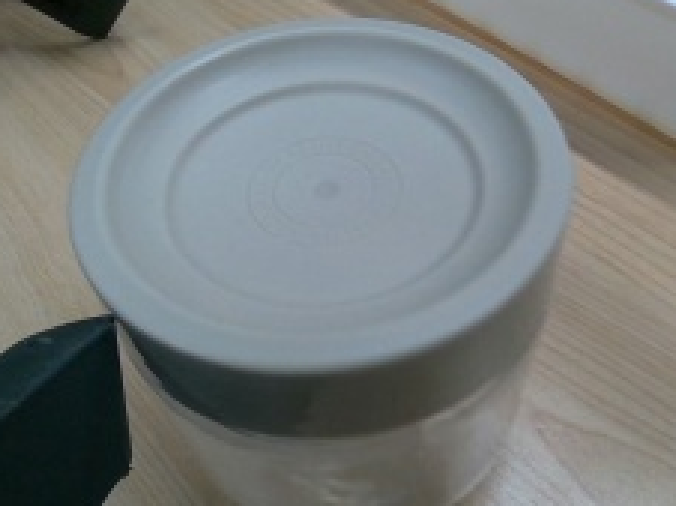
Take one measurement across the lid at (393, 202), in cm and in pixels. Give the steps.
Actual span ~ 7.5 cm
Edges: (73, 202), (569, 202)
Apparent span = 569 - 73 = 496 px
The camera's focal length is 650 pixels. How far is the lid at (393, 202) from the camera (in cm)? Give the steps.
Depth = focal length * actual span / apparent span = 650 * 7.5 / 496 = 9.8 cm
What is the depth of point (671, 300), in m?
0.188
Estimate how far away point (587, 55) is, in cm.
22.3
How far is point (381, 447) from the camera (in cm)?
10.3
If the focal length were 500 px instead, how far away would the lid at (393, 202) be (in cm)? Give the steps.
Depth = focal length * actual span / apparent span = 500 * 7.5 / 496 = 7.6 cm
